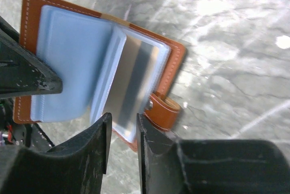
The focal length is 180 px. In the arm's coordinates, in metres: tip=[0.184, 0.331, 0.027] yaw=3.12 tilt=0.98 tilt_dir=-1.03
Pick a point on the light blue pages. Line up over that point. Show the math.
Light blue pages: at (69, 60)
Going straight down, the gripper lands at: (132, 116)
Offset right in the picture: about -0.027 m
Offset up in the picture: about 0.047 m
Picture right, in the arm's axes = (cos(yaw), sin(yaw)) = (cos(3.12), sin(3.12)) = (-1.000, 0.022)
Picture up, in the arm's axes = (-sin(yaw), cos(yaw)) = (-0.022, -1.000)
Move = offset right * picture right + offset up * picture up = -0.027 * (-1.000, 0.022) + 0.047 * (-0.022, -1.000) = (0.026, -0.048) m
New position = tip + move = (0.184, 0.331) + (0.026, -0.048) = (0.210, 0.283) m
Length of the move = sqrt(0.026^2 + (-0.048)^2) = 0.055 m
Lined up to begin with (within 0.02 m)? 0.055 >= 0.02, so no
